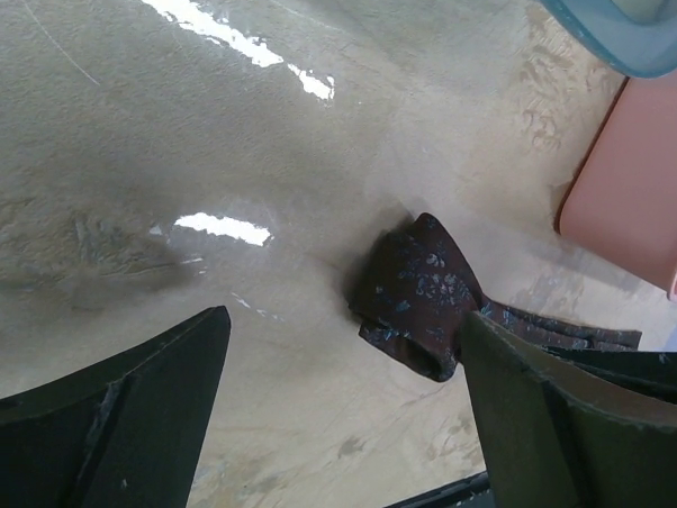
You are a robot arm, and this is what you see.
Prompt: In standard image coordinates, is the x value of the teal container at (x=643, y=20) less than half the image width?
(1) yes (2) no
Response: 2

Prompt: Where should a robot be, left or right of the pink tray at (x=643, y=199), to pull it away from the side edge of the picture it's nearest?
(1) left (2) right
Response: 1

